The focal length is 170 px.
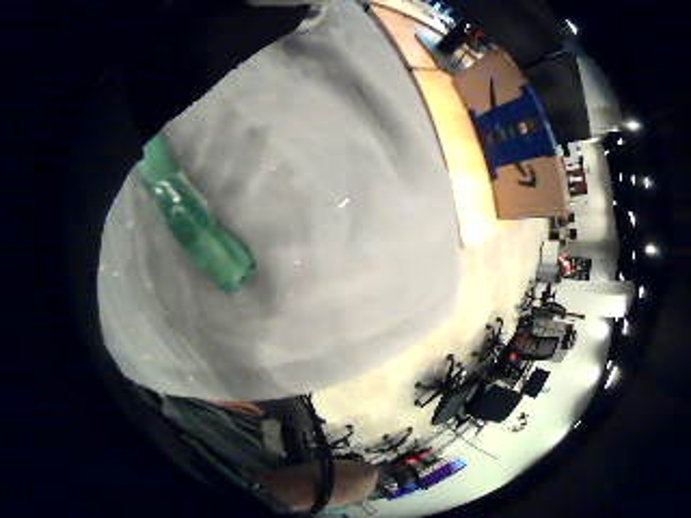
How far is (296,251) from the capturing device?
0.405ft

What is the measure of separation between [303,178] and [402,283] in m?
0.133

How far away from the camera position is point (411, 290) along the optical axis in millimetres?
162

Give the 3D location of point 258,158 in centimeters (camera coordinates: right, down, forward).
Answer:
(-7.0, -6.0, 11.1)

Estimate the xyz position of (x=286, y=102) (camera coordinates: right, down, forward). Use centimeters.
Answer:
(-5.5, -11.8, 11.6)

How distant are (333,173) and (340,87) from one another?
0.095 m

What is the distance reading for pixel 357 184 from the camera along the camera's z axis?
0.457 ft

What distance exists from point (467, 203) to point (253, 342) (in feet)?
1.122

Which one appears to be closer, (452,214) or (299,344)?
(299,344)

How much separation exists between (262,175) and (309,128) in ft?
0.188

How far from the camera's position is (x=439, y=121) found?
8.78 inches

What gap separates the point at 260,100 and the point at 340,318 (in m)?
0.205

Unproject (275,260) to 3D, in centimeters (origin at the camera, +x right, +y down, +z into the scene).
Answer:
(-5.5, 1.8, 11.8)

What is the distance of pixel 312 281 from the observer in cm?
12.8

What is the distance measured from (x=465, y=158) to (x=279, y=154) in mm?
308

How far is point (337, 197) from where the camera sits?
5.28 inches

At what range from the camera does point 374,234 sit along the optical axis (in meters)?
0.146

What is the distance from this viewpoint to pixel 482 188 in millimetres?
268

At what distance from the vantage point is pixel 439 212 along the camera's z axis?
0.568 feet

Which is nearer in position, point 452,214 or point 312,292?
point 312,292

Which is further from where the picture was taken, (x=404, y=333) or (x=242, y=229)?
(x=404, y=333)
